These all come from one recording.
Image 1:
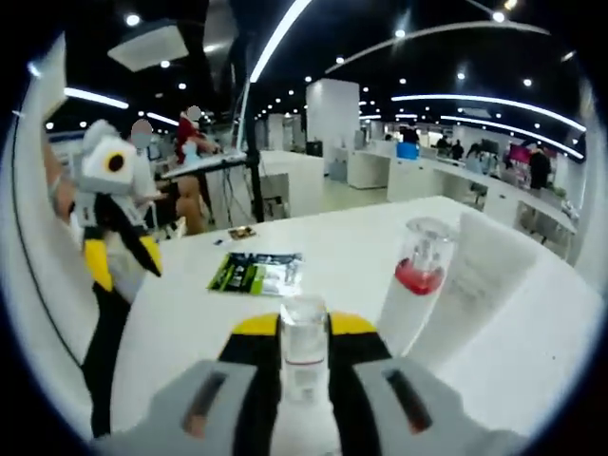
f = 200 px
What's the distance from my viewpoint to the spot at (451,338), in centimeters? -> 9.4 cm
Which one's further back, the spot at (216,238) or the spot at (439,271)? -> The spot at (216,238)
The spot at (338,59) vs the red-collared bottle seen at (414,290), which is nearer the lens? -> The red-collared bottle seen at (414,290)
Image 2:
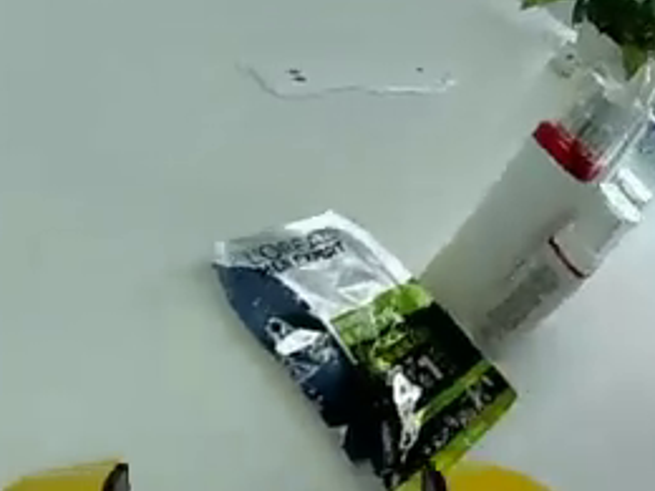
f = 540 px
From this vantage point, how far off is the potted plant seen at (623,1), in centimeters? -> 83.5 cm
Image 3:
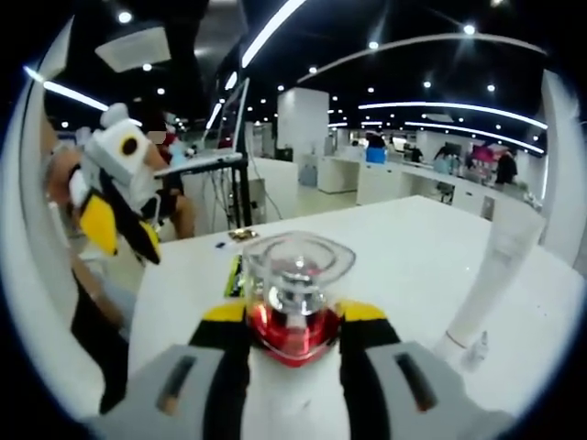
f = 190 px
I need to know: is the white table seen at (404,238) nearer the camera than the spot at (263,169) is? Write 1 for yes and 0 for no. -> 1
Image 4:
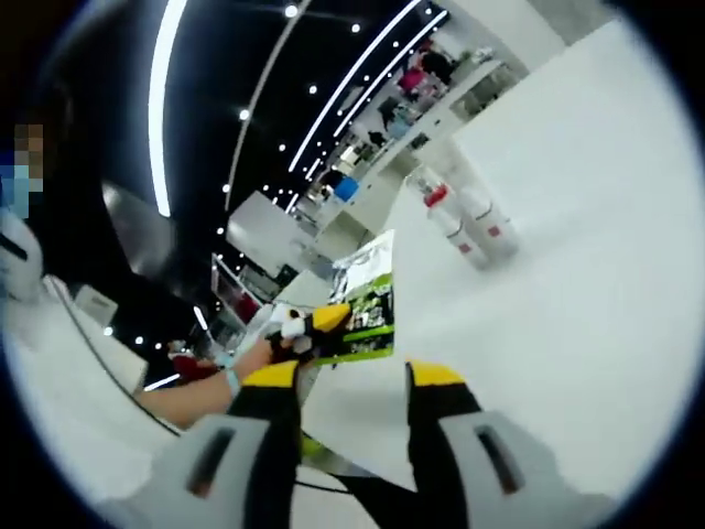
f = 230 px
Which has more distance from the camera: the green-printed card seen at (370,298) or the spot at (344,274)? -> The spot at (344,274)
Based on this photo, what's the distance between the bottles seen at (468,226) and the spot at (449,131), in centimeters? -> 209.4 cm
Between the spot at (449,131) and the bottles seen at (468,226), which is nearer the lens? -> The bottles seen at (468,226)
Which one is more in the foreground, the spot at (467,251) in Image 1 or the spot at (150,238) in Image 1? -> The spot at (467,251) in Image 1
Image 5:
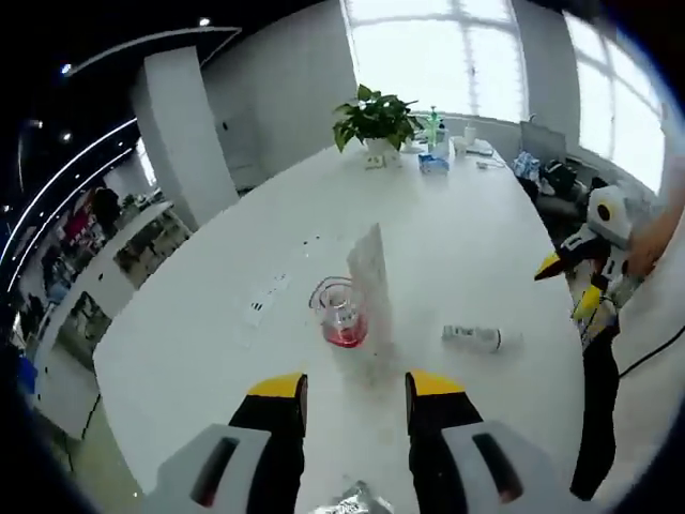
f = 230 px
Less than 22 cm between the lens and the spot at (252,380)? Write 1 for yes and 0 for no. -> 0
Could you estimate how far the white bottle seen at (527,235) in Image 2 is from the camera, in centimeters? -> 26.2 cm
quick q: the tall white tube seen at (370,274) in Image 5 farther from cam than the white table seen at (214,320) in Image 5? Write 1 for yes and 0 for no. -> 0
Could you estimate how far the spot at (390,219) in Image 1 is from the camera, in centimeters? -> 55.5 cm
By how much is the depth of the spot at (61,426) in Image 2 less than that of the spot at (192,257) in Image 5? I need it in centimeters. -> 42.1 cm
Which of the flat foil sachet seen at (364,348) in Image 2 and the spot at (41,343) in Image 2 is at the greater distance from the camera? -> The flat foil sachet seen at (364,348) in Image 2
